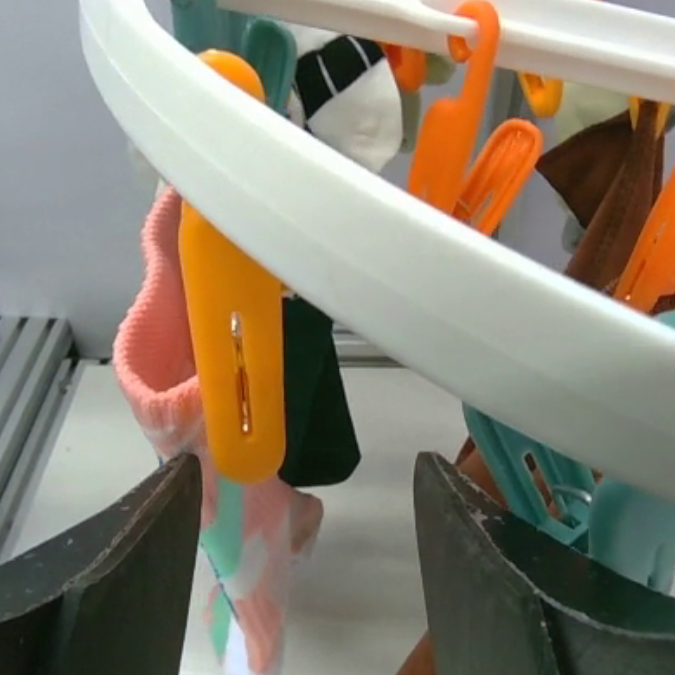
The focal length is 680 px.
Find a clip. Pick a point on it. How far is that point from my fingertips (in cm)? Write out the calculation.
Where the fingertips would meet: pixel (308, 471), depth: about 14.9 cm
Clip: pixel (234, 300), depth: about 12.6 cm
Forward = object depth - fingertip depth = 12.6 - 14.9 = -2.3 cm
Right of the fingertips: about -1.3 cm
Down from the fingertips: about -3.5 cm
Total distance = sqrt(forward^2 + right^2 + down^2) = sqrt((-2.3)^2 + (-1.3)^2 + (-3.5)^2) = 4.4 cm
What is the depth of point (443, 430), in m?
0.585
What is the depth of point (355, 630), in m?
0.456
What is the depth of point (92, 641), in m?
0.077
